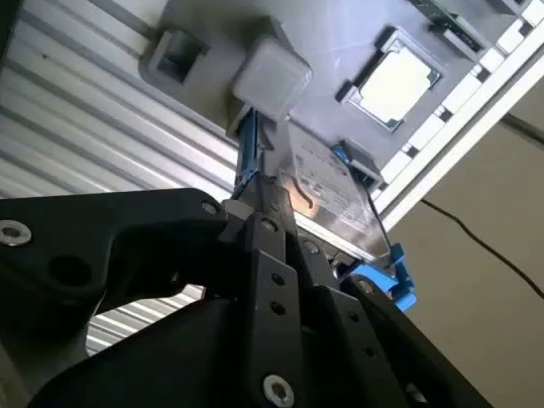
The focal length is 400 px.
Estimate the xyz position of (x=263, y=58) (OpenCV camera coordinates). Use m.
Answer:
(-0.004, -0.063, 0.174)

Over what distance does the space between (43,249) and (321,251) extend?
0.083 m

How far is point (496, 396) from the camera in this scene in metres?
1.982

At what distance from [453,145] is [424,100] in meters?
0.060

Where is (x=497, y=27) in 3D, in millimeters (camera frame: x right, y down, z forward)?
(164, -128, 300)

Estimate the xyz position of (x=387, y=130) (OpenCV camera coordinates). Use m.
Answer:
(0.095, -0.060, 0.337)

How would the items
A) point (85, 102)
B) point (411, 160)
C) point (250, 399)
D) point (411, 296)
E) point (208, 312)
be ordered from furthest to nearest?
1. point (411, 160)
2. point (85, 102)
3. point (411, 296)
4. point (208, 312)
5. point (250, 399)

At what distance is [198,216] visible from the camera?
0.104 meters

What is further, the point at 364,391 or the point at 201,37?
the point at 201,37

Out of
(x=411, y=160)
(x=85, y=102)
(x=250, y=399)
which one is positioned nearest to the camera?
(x=250, y=399)

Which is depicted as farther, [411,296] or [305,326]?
[411,296]

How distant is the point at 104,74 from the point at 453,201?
1263 mm

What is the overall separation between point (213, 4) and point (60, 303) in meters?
0.273

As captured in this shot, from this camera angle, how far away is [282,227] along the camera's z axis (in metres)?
0.127

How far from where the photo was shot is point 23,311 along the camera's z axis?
0.211 feet

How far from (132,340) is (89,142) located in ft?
1.018

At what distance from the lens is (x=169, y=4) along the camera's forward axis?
0.287m

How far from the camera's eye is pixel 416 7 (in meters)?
0.292

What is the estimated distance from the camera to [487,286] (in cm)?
156.4

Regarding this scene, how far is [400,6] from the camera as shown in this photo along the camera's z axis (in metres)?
0.291

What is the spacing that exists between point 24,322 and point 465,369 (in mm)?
2143

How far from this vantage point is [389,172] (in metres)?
0.367
